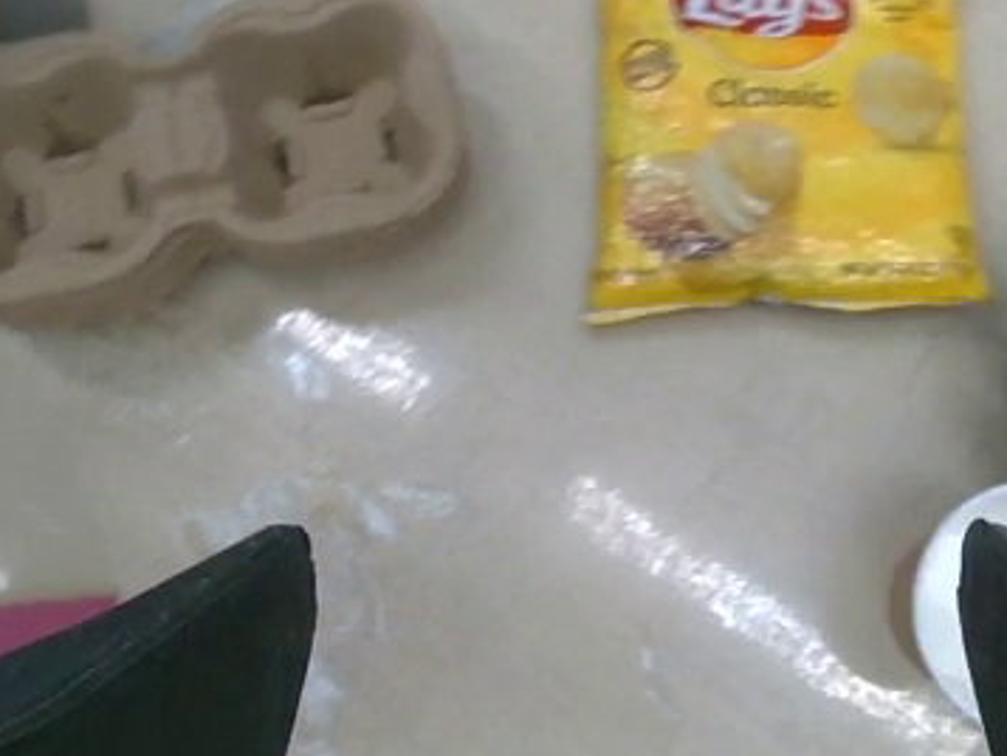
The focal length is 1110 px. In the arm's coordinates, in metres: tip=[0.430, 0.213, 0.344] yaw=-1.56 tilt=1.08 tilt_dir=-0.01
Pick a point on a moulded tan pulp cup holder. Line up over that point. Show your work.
Moulded tan pulp cup holder: pixel (69, 170)
Spot straight below the gripper: (616, 614)
Error right in the picture ≈ -0.229 m
Error up in the picture ≈ 0.181 m
Picture right, in the arm's axes = (cos(yaw), sin(yaw)) = (cos(-1.56), sin(-1.56)) = (0.011, -1.000)
Picture up, in the arm's axes = (-sin(yaw), cos(yaw)) = (1.000, 0.011)
Move = error right × picture right + error up × picture up = -0.229 × (0.011, -1.000) + 0.181 × (1.000, 0.011) = (0.178, 0.231) m
Target = tip + move = (0.430, 0.213) + (0.178, 0.231) = (0.608, 0.444) m
Distance to move = √(0.178² + 0.231²) = 0.292 m
Lined up to begin with (within 0.02 m)? 0.292 ≥ 0.02, so no
